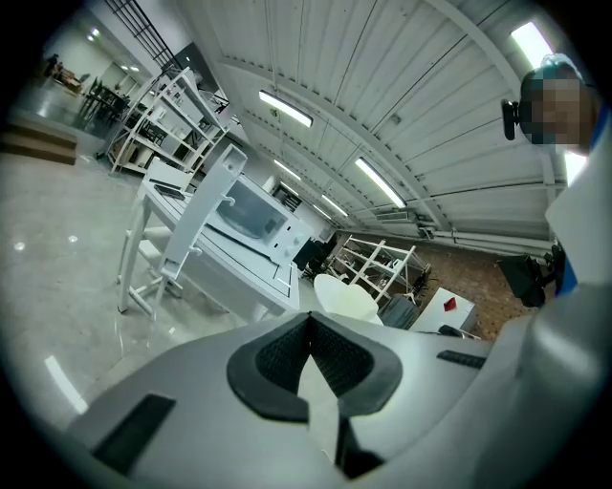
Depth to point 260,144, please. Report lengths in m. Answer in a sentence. The distance between the lens and point 260,144 is 4.14m.
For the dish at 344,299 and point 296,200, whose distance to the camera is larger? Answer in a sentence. Measured from the camera, the farther of the dish at 344,299 and point 296,200 is point 296,200.
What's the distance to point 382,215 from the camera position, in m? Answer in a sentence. The distance from the camera to point 382,215 comes out to 3.65m.
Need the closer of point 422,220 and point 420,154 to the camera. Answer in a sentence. Checking point 422,220 against point 420,154, the one with less depth is point 420,154.
